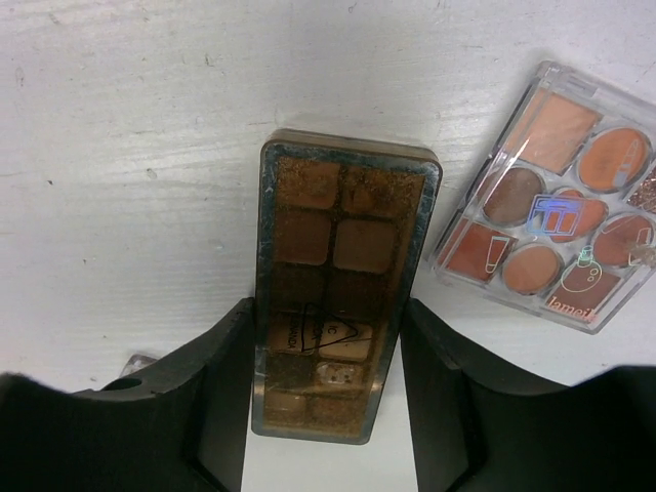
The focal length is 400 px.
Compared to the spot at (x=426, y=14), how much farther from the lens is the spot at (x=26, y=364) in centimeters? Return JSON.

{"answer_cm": 6.8}

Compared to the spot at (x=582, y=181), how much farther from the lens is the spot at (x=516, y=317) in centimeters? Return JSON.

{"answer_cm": 2.9}

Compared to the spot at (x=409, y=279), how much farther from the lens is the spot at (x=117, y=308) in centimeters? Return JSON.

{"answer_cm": 2.4}

